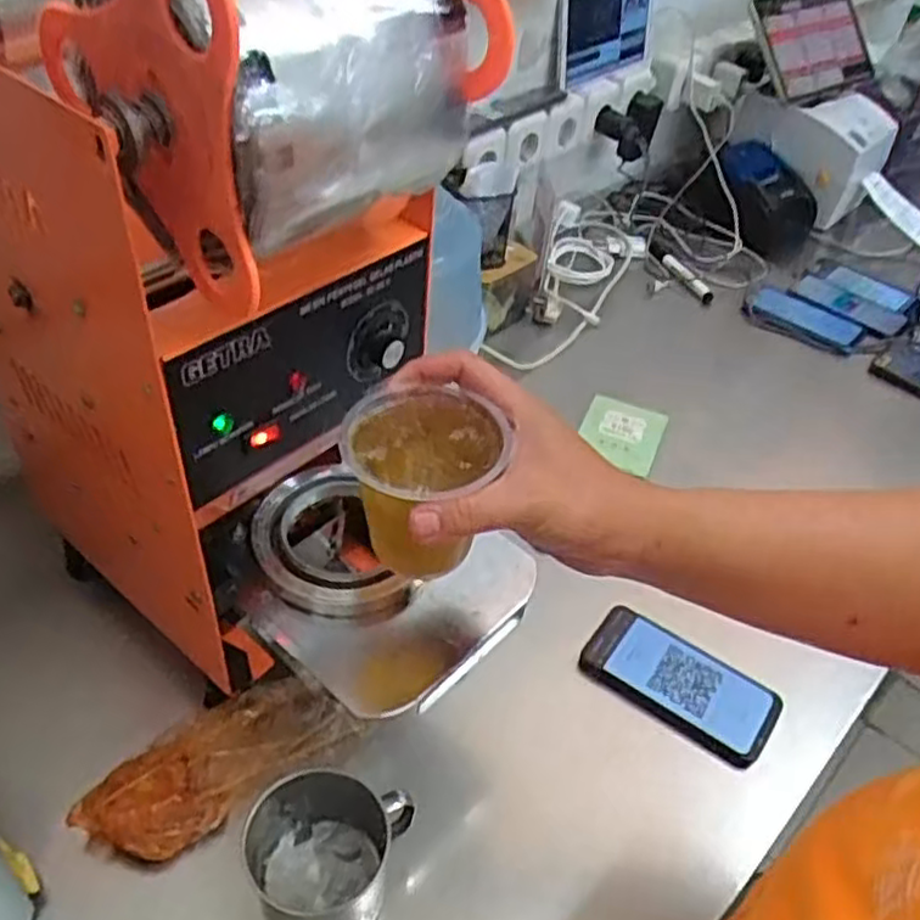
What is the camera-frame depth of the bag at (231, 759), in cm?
63.7
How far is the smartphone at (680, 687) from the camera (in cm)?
72.7
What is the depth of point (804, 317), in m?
1.165
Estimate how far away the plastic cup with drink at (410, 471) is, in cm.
47.4
